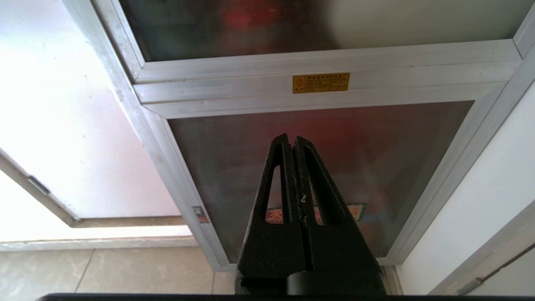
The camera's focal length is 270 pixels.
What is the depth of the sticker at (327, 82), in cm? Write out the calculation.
Real size ≈ 9.2 cm
Edges: (292, 84), (348, 81)
Size in pixels = √((348 − 292)² + (84 − 81)²) = 56 px
Distance = focal length × real size ÷ size in pixels = 270 × 9.2 ÷ 56 = 44.4 cm
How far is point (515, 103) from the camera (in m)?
0.474
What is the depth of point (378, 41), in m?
0.401
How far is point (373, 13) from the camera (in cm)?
37.4
